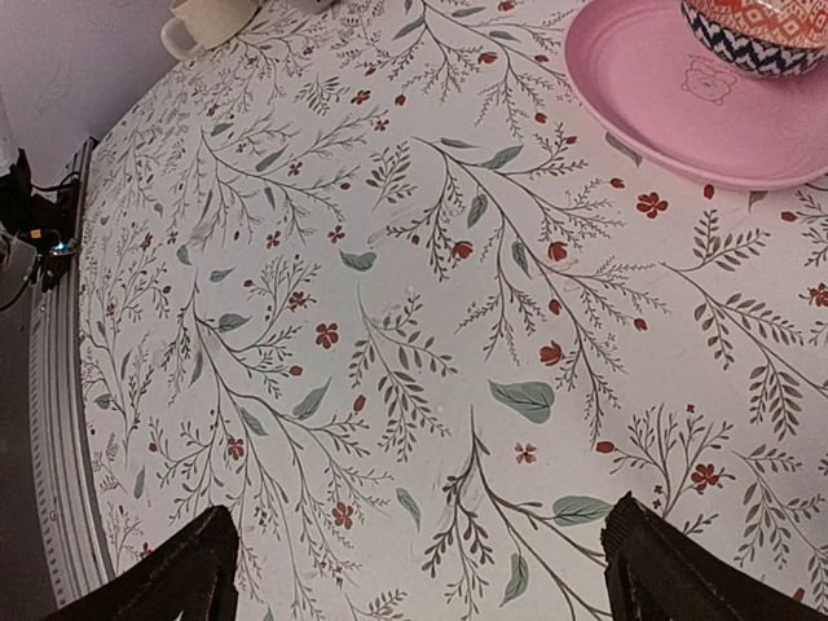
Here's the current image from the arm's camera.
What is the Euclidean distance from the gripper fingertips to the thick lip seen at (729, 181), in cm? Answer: 20.6 centimeters
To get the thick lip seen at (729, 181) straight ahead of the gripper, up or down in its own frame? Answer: up
